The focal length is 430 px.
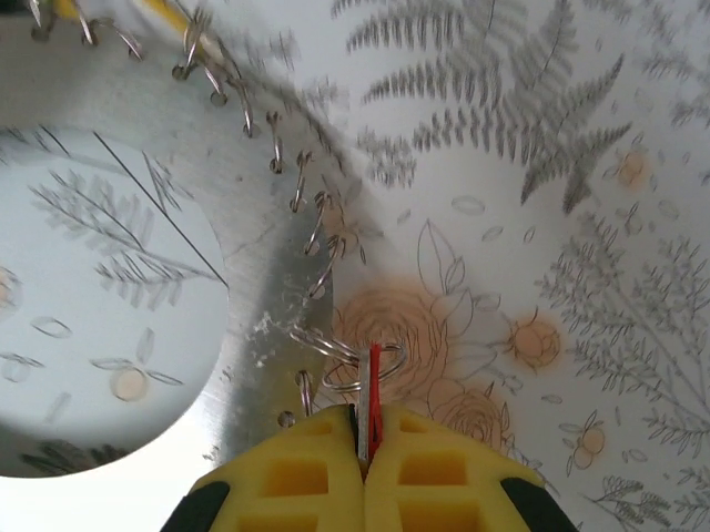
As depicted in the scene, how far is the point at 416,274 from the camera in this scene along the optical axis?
0.146 m

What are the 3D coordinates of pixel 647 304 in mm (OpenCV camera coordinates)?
(115, 15, 171)

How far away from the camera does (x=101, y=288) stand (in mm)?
122

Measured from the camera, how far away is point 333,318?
5.45 inches

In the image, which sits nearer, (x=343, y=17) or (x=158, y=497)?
(x=158, y=497)

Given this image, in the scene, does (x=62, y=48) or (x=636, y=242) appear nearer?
(x=62, y=48)

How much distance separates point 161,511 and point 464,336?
10.8cm

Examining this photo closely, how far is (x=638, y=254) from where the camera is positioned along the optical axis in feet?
0.560

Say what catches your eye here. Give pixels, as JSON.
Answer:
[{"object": "keyring", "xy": [343, 387]}, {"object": "key", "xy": [376, 382]}]

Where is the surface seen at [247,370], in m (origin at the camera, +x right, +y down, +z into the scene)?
(-0.033, 0.032, 0.131)

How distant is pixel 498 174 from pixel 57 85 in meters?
0.142

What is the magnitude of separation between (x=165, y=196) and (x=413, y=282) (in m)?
0.082

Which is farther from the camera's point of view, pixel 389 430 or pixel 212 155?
pixel 212 155

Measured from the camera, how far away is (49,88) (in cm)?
12.1

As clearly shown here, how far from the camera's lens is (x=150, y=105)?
12.7 cm

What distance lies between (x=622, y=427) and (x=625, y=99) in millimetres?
130

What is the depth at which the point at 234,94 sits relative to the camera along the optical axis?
5.26 inches

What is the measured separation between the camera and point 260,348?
0.132 metres
